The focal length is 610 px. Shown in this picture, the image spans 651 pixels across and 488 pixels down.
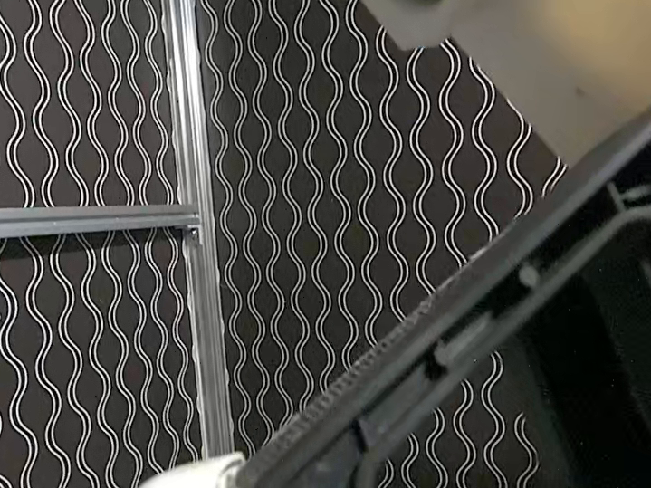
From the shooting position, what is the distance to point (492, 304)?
0.086 m

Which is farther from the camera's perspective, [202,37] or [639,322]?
[202,37]

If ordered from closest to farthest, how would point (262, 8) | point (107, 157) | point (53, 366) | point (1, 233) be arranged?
point (1, 233), point (53, 366), point (107, 157), point (262, 8)

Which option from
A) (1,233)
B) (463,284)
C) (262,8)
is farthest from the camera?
(262,8)

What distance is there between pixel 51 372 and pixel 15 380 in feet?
0.162

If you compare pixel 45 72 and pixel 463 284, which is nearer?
pixel 463 284

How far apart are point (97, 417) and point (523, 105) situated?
815 millimetres

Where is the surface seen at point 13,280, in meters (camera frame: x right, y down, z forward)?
(-0.379, 0.044, 0.735)

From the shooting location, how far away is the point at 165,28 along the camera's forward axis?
1.003 m

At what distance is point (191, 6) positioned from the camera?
100.7 centimetres

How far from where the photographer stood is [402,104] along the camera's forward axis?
839 millimetres

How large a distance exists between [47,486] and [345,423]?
796 millimetres

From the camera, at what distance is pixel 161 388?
940 mm

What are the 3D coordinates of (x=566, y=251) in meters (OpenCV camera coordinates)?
(0.035, 0.001, 0.090)

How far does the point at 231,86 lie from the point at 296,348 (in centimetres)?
39.6

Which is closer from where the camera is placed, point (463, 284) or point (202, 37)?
point (463, 284)

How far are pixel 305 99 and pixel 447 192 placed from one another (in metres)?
0.254

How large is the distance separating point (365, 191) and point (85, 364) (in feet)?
1.465

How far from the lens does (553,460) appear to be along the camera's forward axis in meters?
0.103

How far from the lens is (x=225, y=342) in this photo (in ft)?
3.360

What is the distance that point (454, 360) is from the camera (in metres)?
0.083

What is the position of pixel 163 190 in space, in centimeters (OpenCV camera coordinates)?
(-25.7, -7.4, 97.7)

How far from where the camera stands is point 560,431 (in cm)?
10.2
